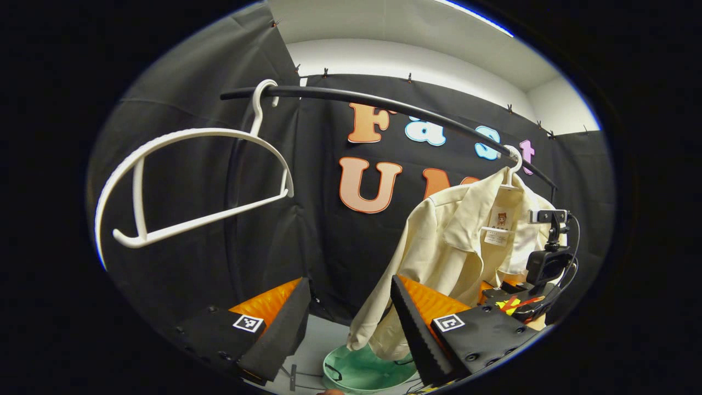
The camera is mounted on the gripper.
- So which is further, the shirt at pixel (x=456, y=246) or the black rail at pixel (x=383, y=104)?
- Probably the shirt.
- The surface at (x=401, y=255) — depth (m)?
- 0.370 meters, roughly.
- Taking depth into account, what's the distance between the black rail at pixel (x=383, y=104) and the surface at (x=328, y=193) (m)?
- ~0.845 meters
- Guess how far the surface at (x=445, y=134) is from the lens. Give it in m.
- 0.827 meters or so.
